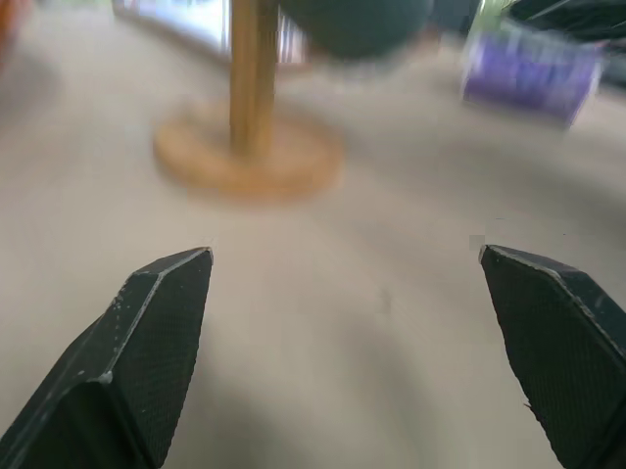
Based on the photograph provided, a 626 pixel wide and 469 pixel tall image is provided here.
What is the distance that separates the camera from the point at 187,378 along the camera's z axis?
83mm

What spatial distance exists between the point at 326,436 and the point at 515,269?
0.069 metres

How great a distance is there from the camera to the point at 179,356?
78 millimetres

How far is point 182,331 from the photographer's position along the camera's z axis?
0.262ft

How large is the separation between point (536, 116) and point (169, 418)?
0.445 metres

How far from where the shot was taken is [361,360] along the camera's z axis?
0.132 m

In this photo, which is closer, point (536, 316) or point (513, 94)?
point (536, 316)

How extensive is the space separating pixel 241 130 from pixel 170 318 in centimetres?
17.9

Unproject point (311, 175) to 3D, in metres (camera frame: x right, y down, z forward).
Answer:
(-0.001, -0.035, 0.231)

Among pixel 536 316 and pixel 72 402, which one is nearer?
pixel 72 402

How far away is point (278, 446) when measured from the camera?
0.337 feet

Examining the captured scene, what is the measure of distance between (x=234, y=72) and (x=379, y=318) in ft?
0.506

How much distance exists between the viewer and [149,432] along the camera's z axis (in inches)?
2.50

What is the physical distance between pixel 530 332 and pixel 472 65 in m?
0.397

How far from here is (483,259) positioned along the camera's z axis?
9.9 cm

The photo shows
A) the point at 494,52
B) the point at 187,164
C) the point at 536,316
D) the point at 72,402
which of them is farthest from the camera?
the point at 494,52

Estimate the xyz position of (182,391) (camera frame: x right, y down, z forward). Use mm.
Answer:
(-27, 32, 79)

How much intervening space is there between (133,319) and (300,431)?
68 millimetres

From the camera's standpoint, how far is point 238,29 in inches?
7.64

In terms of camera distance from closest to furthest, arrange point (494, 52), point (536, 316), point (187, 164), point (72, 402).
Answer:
1. point (72, 402)
2. point (536, 316)
3. point (187, 164)
4. point (494, 52)

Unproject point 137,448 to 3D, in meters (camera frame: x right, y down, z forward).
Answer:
(-0.029, 0.035, 0.062)

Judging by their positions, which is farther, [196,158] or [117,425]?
[196,158]

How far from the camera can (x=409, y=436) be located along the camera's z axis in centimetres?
11.2
